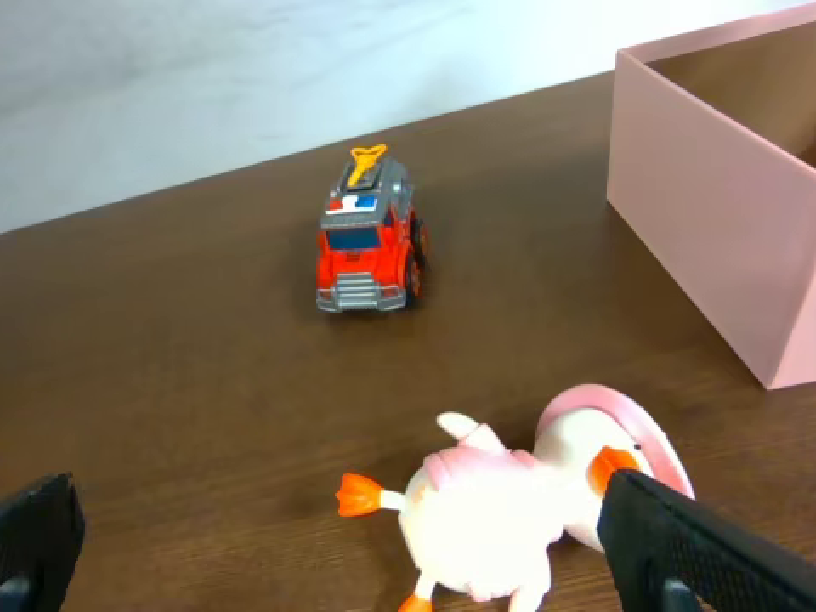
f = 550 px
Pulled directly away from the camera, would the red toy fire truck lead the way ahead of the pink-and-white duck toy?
yes
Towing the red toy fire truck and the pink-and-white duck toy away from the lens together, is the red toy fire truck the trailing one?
no
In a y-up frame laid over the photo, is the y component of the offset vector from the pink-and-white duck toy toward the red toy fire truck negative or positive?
positive
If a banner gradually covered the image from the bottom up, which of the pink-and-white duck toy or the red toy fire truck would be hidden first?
the pink-and-white duck toy
